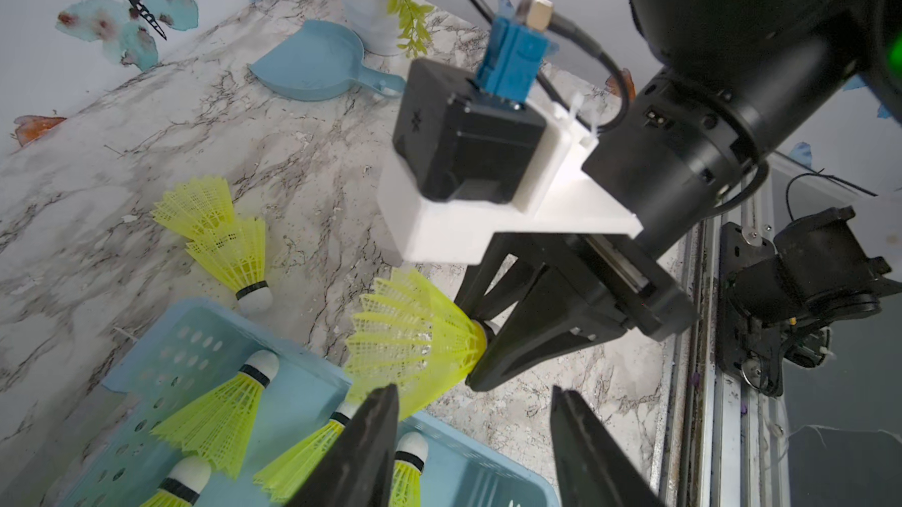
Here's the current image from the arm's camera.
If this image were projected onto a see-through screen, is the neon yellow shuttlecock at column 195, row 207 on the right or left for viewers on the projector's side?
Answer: Left
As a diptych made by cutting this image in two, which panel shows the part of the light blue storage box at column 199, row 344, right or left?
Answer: Left
